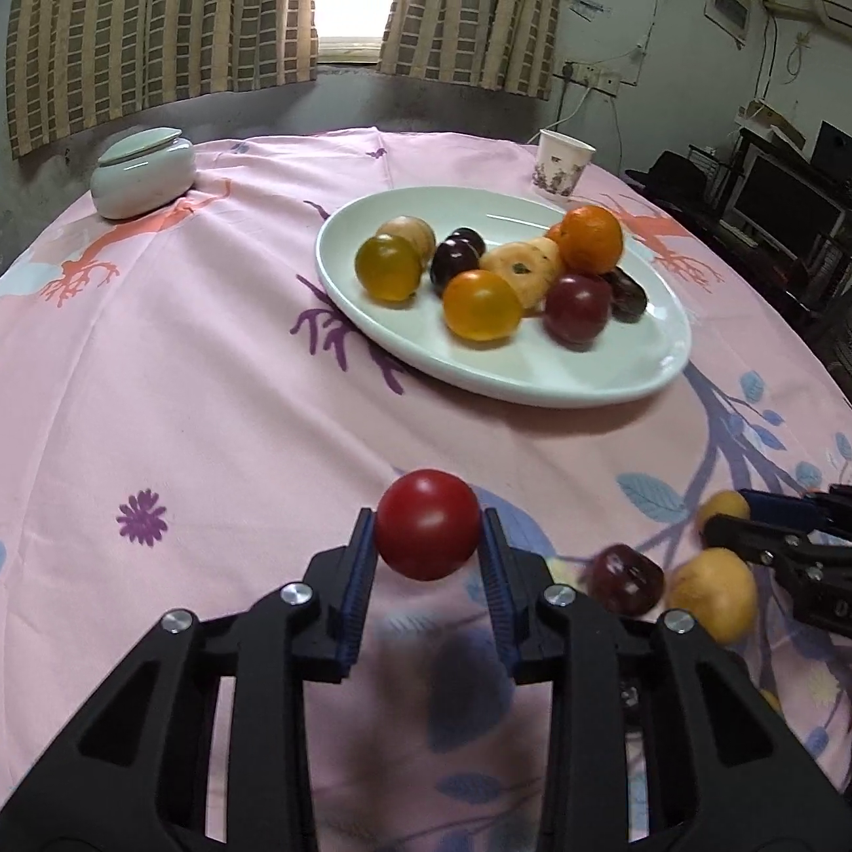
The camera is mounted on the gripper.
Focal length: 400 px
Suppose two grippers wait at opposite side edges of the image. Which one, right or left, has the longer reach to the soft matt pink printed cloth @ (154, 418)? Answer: right
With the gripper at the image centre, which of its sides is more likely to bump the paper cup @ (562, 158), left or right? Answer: right
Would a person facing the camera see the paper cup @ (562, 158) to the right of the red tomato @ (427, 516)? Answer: no
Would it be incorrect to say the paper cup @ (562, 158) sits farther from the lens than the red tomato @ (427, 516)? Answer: no
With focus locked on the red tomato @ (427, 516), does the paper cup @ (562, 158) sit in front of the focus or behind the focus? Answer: behind the focus
